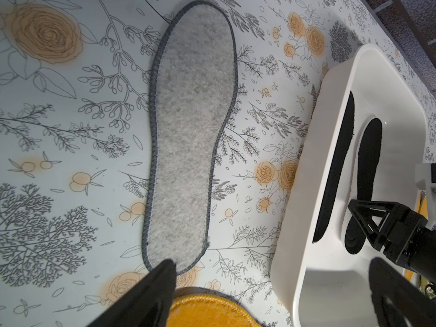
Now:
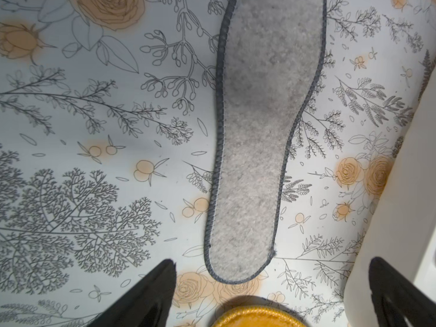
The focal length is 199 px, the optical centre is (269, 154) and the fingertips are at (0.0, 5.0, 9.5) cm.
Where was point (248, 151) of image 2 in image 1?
[179, 159]
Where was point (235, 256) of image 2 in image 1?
[172, 250]
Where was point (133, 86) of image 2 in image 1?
[71, 109]
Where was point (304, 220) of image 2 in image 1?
[232, 214]
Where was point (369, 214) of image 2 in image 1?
[284, 204]
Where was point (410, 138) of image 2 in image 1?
[307, 145]
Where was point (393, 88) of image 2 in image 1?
[292, 110]
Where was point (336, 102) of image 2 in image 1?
[251, 121]
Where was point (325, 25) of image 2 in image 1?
[236, 66]
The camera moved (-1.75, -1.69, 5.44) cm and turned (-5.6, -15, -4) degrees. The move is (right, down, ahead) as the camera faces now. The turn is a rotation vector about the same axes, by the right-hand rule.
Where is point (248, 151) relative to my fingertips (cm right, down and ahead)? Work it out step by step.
Same point in image 1: (179, 159)
Lens distortion: small
With the camera's turn undone = (179, 159) rotated by (5.6, 15, 4) degrees = (237, 136)
Shift in y = 136 - 151 = -15 px
Pixels from centre = 136 - 154 = -18 px
Depth = (focal length * move down - pixels from centre * move ahead) / shift = (199 * (-1.69) - (-18) * 5.44) / (-15) = (-336.31 - (-97.92)) / (-15) = -238.39 / (-15) = 15.9 cm
Right of the camera = (x - centre x) * depth / focal length = (248 - 269) * 15.9 / 199 = -1.7 cm
Down from the camera = (y - centre y) * depth / focal length = (151 - 154) * 15.9 / 199 = -0.2 cm
Offset = (right, down, depth) - fingertips = (-1.7, -0.2, 15.9) - (0.0, 5.0, 9.5) = (-1.7, -5.2, 6.4) cm
Would the fingertips close on that exact spot? no
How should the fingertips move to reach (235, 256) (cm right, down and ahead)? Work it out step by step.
Same point in image 1: (172, 250)
Lens distortion: small
With the camera's turn undone = (172, 250) rotated by (5.6, 15, 4) degrees = (228, 216)
Shift in y = 216 - 256 = -40 px
Pixels from centre = 216 - 154 = 62 px
Depth = (focal length * move down - pixels from centre * move ahead) / shift = (199 * (-1.69) - 62 * 5.44) / (-40) = (-336.31 - 337.28) / (-40) = -673.59 / (-40) = 16.8 cm
Right of the camera ~ -2.9 cm
Down from the camera ~ 8.1 cm
Offset = (right, down, depth) - fingertips = (-2.9, 8.1, 16.8) - (0.0, 5.0, 9.5) = (-2.9, 3.1, 7.3) cm
Would the fingertips close on that exact spot? no
